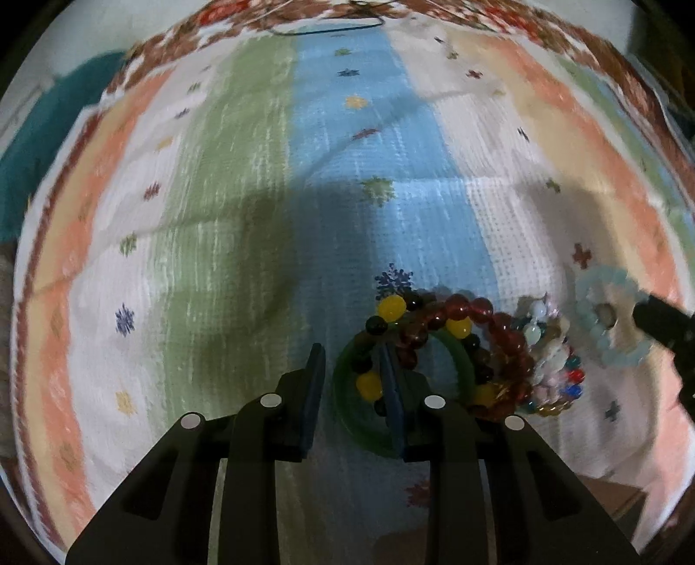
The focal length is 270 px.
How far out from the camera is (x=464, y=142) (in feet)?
0.550

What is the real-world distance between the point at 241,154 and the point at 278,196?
0.060 metres

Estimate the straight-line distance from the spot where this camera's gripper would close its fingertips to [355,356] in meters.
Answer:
0.010

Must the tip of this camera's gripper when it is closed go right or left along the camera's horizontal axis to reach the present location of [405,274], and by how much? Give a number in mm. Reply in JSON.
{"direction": "right", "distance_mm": 29}

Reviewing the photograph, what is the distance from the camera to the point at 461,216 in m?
0.151

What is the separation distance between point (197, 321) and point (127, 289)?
0.249 feet

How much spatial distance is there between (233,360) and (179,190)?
14.3cm

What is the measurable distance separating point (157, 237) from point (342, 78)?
223mm

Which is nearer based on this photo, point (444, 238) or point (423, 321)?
point (423, 321)

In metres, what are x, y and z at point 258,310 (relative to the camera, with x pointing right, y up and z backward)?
(-0.051, -0.013, -0.140)

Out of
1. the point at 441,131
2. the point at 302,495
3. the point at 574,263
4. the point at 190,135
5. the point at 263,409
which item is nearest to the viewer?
the point at 263,409

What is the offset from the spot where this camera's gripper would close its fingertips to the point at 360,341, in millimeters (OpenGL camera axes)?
(4, 10, 8)

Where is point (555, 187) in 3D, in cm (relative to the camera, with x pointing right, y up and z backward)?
(16.0, 7.8, -15.5)

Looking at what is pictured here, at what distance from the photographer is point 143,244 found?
0.506 feet

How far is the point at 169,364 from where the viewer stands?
12.8 centimetres

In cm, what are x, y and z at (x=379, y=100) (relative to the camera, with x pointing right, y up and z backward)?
(2.4, 16.4, -19.3)

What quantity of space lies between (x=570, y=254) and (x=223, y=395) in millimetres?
237

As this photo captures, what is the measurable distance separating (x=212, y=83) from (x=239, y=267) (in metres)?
0.271

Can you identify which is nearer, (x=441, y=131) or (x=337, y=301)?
(x=337, y=301)

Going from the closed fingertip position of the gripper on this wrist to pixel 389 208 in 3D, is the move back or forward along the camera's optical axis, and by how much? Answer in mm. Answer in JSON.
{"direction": "forward", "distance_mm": 24}

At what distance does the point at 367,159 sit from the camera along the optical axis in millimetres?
165

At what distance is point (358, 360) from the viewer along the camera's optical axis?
0.394 feet

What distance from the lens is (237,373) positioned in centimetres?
12.8

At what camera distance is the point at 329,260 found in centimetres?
14.7

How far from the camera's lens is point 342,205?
0.512 ft

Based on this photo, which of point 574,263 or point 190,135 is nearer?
point 574,263

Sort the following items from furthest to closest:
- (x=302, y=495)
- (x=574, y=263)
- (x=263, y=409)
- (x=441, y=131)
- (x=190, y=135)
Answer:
(x=190, y=135) → (x=441, y=131) → (x=574, y=263) → (x=302, y=495) → (x=263, y=409)
